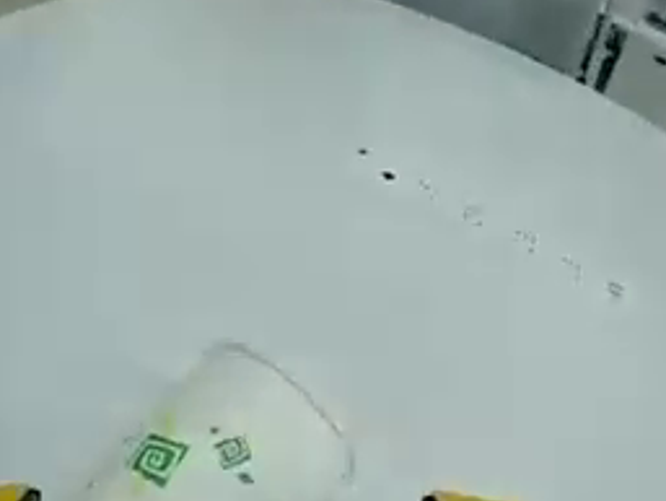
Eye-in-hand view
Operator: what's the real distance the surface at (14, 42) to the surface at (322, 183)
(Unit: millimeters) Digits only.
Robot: 379
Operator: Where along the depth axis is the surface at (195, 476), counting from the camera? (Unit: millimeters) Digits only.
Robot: 154
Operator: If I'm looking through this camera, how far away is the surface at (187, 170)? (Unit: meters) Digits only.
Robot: 0.368
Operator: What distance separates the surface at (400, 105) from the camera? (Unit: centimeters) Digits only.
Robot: 54.8
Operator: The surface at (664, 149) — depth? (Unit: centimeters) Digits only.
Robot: 73.8
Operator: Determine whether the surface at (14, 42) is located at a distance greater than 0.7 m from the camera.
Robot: No.
